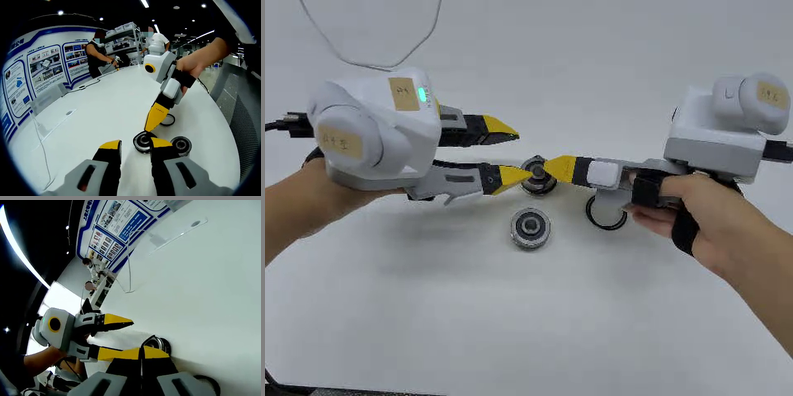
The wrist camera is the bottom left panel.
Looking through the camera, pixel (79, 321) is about 7.4 inches away.
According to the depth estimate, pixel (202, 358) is 3.2 inches from the camera.
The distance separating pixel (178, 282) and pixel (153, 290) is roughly 3.0 inches.
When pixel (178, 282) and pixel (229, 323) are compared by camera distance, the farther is pixel (178, 282).
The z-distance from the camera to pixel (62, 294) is 142.0 inches.
